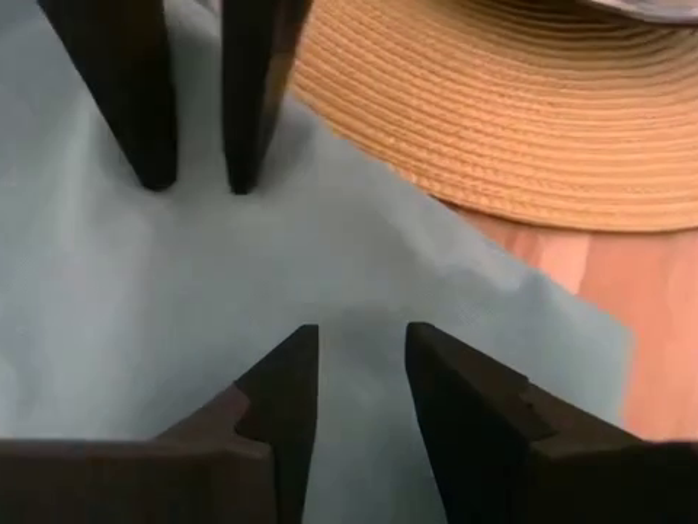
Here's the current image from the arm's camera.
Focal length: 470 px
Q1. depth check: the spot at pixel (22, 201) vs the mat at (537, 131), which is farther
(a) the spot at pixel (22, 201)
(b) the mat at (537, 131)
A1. (b) the mat at (537, 131)

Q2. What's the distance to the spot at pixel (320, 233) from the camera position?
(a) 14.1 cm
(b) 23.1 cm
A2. (a) 14.1 cm

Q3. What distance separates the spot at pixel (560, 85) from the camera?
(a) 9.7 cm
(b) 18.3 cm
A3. (b) 18.3 cm

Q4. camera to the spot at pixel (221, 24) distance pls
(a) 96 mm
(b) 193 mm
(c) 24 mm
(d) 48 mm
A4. (a) 96 mm

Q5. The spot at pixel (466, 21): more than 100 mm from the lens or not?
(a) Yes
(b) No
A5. (a) Yes

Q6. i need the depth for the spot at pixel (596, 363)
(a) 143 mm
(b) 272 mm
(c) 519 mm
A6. (a) 143 mm

